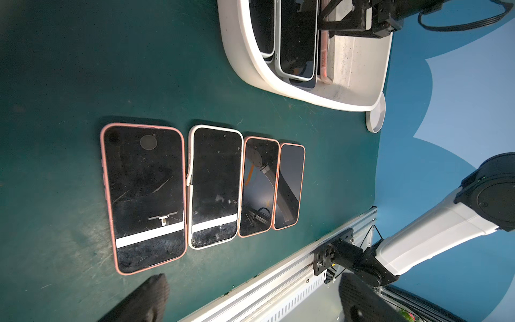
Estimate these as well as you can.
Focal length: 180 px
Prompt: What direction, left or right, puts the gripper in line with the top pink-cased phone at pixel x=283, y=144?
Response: Right.

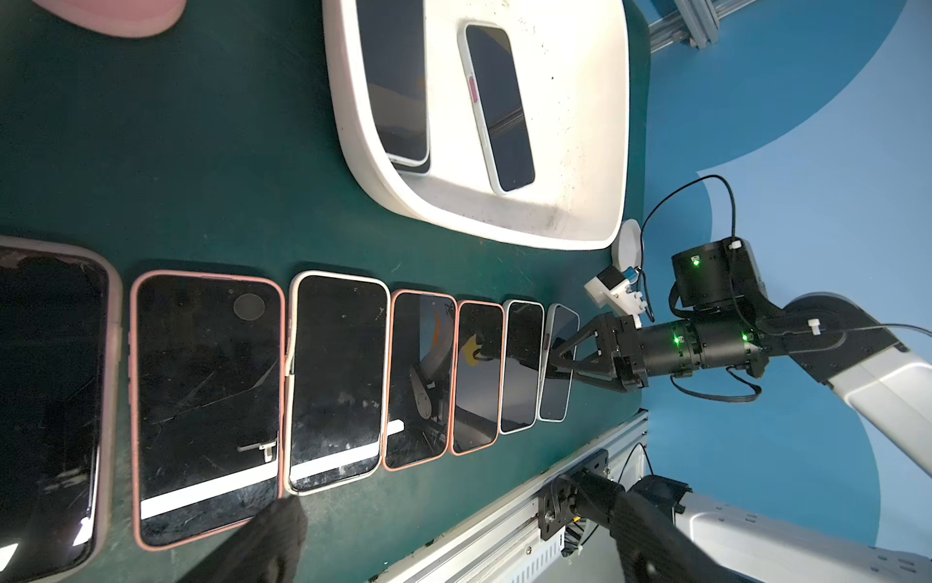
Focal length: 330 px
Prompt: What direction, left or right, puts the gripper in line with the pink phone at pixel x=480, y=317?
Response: Right.

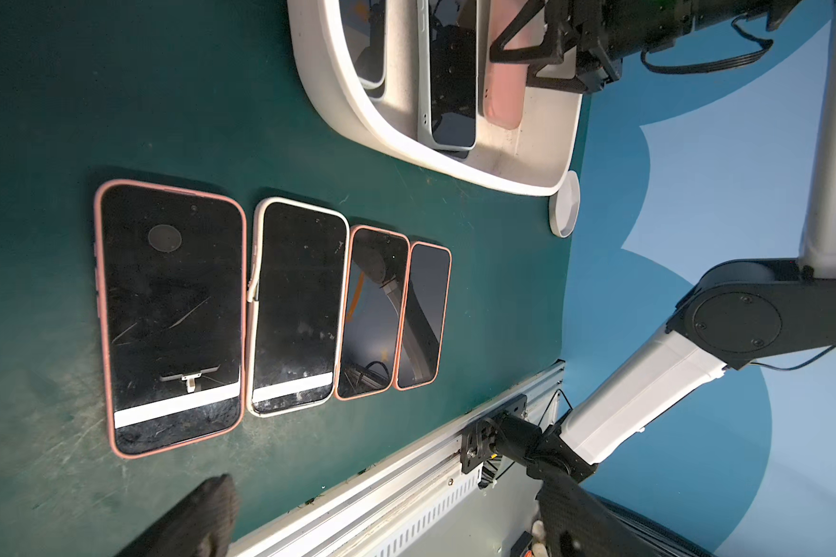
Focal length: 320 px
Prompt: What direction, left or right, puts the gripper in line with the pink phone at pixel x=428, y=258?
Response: Right.

